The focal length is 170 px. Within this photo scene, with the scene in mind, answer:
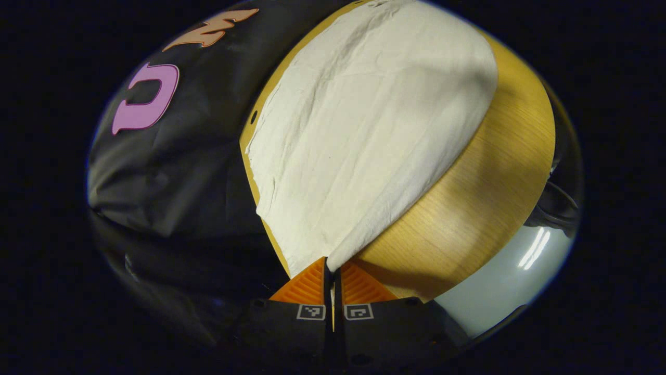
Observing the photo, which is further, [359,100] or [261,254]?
[261,254]

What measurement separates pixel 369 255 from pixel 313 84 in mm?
257

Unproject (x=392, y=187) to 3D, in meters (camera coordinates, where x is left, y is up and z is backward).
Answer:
(-0.041, 0.003, -0.109)

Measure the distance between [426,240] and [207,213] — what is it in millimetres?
867

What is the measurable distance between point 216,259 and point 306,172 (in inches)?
28.62

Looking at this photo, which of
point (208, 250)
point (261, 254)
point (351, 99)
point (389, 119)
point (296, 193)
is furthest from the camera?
point (261, 254)

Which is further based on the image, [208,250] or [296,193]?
[208,250]

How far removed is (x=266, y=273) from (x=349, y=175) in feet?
2.477

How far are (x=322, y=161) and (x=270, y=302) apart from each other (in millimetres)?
151

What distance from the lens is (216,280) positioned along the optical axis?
1.497 ft

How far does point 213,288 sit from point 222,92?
87.1 cm

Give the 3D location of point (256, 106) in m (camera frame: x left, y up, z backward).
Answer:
(0.307, 0.387, -0.542)

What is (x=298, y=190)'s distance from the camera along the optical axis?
19.7 cm

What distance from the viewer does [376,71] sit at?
0.422 feet

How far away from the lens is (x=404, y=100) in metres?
0.108

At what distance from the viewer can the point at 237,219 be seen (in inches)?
30.20

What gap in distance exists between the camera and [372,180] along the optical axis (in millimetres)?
126

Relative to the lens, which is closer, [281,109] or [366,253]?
[366,253]

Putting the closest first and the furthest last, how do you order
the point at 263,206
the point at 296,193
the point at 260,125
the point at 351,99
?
the point at 351,99
the point at 296,193
the point at 263,206
the point at 260,125

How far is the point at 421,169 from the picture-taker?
94 mm

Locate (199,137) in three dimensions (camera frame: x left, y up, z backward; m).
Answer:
(0.542, 0.246, -0.485)

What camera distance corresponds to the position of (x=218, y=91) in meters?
0.417

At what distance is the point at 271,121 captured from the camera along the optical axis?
325 millimetres
